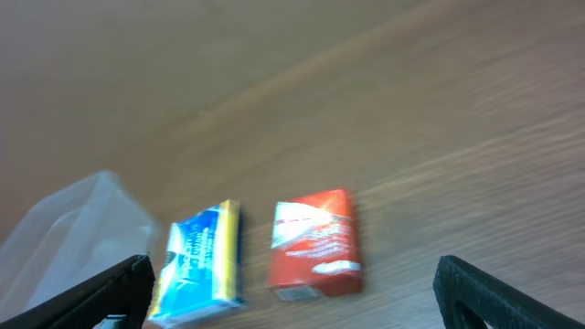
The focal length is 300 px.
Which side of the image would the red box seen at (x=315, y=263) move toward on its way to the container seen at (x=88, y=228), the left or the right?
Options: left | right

left

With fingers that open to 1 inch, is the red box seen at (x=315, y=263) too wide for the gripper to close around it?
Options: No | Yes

Yes

